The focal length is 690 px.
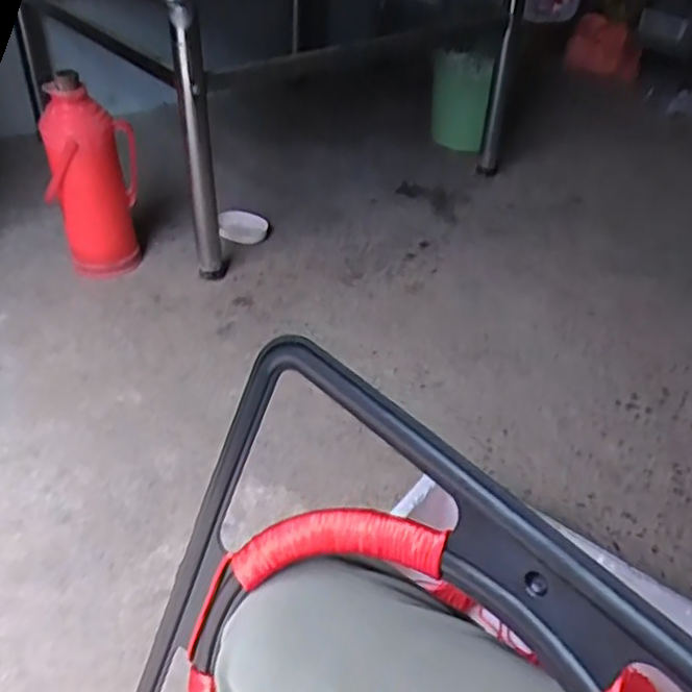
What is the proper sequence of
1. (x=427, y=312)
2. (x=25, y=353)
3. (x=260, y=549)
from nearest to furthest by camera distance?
(x=260, y=549), (x=25, y=353), (x=427, y=312)

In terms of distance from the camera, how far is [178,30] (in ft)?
3.73

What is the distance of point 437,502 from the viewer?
2.586ft

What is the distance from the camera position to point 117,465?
1.01 metres

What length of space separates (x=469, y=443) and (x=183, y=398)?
0.47 metres

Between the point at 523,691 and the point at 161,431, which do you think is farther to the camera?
the point at 161,431

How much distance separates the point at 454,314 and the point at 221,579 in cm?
103.1

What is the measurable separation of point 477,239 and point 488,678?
4.429 feet

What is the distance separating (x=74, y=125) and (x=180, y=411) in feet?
1.84

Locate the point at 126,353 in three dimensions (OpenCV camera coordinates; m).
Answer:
(-0.400, 0.014, 1.260)

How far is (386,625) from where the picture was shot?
32.6cm

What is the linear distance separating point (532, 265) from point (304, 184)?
0.62 metres

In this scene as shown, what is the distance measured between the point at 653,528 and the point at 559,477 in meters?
0.14

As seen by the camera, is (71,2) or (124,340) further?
(71,2)

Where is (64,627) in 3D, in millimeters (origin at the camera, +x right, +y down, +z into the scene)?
(-329, 329, 807)

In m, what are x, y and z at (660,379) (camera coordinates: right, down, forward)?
(0.536, 0.058, 1.179)

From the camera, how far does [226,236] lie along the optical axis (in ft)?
5.02

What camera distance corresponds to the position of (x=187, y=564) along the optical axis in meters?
0.38

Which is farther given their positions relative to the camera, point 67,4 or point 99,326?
point 67,4

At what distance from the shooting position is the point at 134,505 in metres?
0.95

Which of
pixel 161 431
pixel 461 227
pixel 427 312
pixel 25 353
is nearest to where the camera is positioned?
pixel 161 431

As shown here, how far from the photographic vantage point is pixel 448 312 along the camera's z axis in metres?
1.35

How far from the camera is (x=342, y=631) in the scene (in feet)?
1.07
